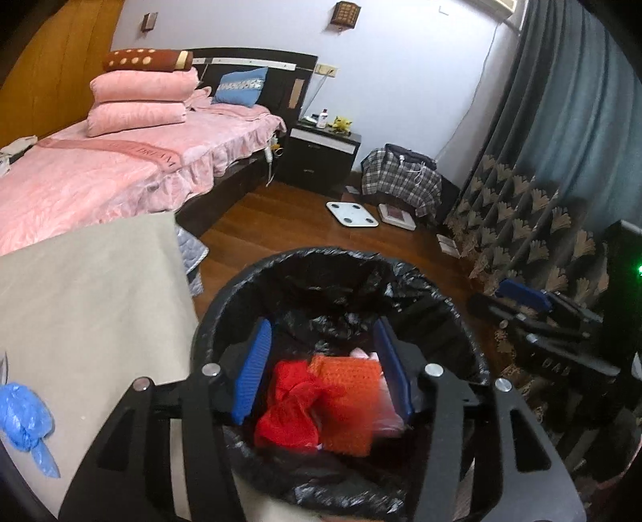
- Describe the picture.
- A gripper with blue-padded jaws is over a black-lined bin holding red and orange items, in a bedroom with a pink-covered bed, a dark nightstand and patterned curtains.
- how far away is the black liner near 322,256 from the camera in this shot
- 347 mm
- How far from the camera would you say the red crumpled bag near 289,409 is?
- 225 mm
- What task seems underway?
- putting items in a bin
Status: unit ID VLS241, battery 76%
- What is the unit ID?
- VLS241
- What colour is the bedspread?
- pink
